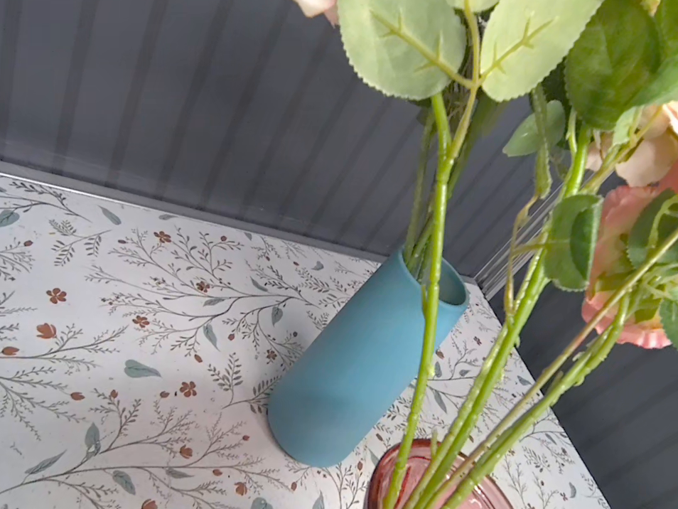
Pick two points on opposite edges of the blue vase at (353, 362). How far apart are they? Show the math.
True span ≈ 8.4 cm
Edge pixels: (320, 333), (396, 399)
Span in the image = √((396 - 320)² + (399 - 333)²) = 101 px
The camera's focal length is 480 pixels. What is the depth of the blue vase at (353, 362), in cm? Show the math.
Distance from the camera = focal length · true span / span in the image = 480 · 8.4 / 101 = 39.9 cm
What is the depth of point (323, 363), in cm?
41.1
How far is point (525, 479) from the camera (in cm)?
64.0
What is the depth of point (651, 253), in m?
0.206
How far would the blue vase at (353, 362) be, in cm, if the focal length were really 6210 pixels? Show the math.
Distance from the camera = focal length · true span / span in the image = 6210 · 8.4 / 101 = 516.5 cm
